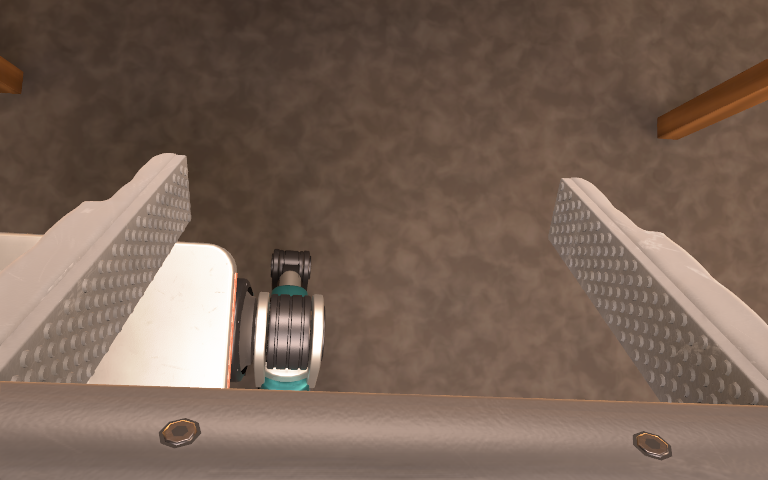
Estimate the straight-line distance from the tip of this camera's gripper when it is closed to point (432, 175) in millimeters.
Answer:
1112

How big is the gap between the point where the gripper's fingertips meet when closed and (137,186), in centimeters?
7.9

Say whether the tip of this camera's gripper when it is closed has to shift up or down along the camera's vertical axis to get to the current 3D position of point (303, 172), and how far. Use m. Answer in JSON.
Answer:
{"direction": "up", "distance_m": 0.133}

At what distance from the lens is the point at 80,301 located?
0.395 feet

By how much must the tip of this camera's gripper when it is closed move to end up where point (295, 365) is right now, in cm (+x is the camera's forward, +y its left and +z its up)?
(48.5, 10.1, -16.3)

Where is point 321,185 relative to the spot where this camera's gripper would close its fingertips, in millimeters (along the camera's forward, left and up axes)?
(1078, 134, 105)

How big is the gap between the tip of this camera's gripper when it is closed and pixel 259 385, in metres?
0.605

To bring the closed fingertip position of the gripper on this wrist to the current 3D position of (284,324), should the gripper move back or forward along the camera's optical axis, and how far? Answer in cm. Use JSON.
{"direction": "forward", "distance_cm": 46.9}

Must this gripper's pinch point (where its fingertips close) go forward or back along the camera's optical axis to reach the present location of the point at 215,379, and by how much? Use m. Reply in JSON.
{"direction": "forward", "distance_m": 0.401}

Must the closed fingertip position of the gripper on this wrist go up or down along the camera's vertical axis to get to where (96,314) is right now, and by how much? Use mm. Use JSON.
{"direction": "down", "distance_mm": 31}

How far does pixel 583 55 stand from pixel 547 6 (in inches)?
5.57

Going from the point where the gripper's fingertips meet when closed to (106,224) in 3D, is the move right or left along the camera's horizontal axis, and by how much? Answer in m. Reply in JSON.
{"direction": "left", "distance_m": 0.065}

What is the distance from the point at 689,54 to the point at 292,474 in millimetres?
1573

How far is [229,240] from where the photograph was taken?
126.0cm

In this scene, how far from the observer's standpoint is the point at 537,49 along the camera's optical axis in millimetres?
1351

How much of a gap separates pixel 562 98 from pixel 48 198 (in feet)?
3.765

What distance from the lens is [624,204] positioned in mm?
1336

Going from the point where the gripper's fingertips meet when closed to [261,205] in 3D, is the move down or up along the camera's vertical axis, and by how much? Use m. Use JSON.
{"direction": "up", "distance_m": 0.060}

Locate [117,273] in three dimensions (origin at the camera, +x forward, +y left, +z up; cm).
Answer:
(14.2, 6.4, -0.8)

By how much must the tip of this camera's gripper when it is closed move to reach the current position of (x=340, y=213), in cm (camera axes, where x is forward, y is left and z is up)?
(107.6, 9.2, 4.3)
